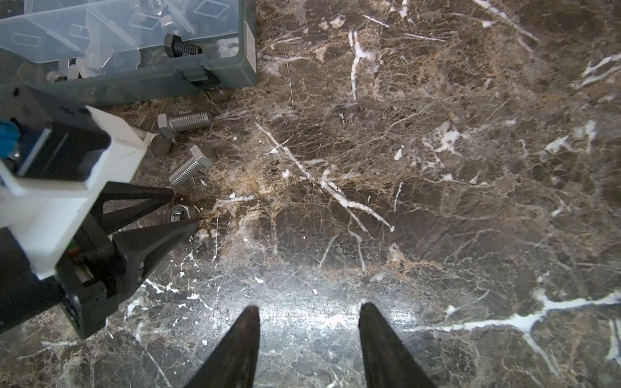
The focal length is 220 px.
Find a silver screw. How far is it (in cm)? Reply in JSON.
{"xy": [203, 158], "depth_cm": 21.6}
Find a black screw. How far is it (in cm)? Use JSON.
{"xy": [178, 47], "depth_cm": 23.4}
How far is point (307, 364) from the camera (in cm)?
20.9
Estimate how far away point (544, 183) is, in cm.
19.4
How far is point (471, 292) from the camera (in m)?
0.20
